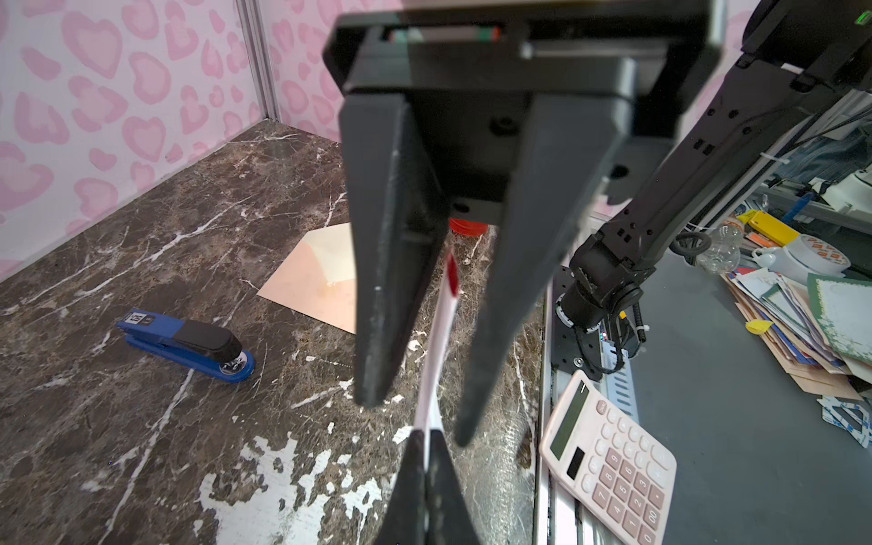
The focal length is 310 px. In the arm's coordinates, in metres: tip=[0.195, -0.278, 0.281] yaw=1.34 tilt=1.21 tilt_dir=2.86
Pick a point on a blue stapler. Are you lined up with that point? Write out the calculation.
Blue stapler: at (198, 345)
Spot straight below the gripper: (381, 532)
Error right in the picture: about -0.207 m
Error up in the picture: about 0.140 m
Picture right, in the arm's axes = (cos(yaw), sin(yaw)) = (cos(1.34), sin(1.34)) = (0.229, 0.973)
Picture up, in the arm's axes = (-sin(yaw), cos(yaw)) = (-0.973, 0.229)
Move = error right * picture right + error up * picture up = -0.207 * (0.229, 0.973) + 0.140 * (-0.973, 0.229) = (-0.184, -0.169) m
Target = tip + move = (0.195, -0.278) + (-0.184, -0.169) = (0.011, -0.447) m
Length of the move = sqrt((-0.184)^2 + (-0.169)^2) = 0.250 m
Lined up (within 0.02 m)? 0.250 >= 0.02, so no
